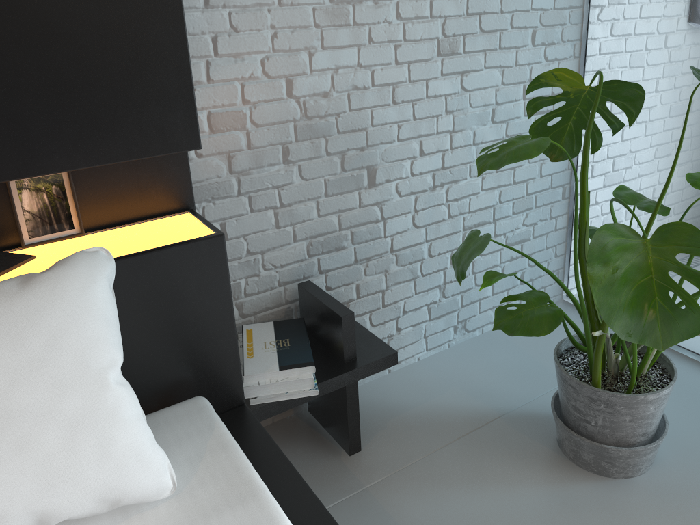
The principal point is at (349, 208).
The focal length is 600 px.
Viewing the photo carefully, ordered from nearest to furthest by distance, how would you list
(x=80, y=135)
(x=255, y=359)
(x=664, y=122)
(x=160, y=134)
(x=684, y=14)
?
(x=80, y=135) < (x=160, y=134) < (x=255, y=359) < (x=684, y=14) < (x=664, y=122)

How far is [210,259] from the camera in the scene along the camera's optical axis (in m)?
1.30

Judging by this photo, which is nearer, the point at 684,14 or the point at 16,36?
the point at 16,36

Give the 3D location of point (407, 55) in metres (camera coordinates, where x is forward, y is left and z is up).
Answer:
(1.81, -0.17, 0.46)

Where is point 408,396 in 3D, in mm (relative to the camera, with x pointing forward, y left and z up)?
(1974, -191, -615)

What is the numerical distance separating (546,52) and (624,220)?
0.68 m

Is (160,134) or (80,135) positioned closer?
(80,135)

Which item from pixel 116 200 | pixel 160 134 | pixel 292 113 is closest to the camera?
pixel 160 134

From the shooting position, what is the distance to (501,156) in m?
1.31

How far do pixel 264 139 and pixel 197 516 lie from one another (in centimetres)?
94

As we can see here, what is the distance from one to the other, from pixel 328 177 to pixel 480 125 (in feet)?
1.98

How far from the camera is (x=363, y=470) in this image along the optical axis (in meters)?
1.67

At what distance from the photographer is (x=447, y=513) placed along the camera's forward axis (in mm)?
1523

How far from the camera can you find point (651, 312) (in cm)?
105

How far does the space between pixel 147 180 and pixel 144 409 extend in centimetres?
51

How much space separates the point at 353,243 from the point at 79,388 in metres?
1.03

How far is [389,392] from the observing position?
2003 mm

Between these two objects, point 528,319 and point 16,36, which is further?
point 528,319

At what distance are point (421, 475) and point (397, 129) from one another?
99 cm

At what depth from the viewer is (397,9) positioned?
1750 mm

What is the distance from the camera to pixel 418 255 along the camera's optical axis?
204 cm

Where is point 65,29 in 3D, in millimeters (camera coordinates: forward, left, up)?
(1142, 538, 338)

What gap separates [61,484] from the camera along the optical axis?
91 centimetres
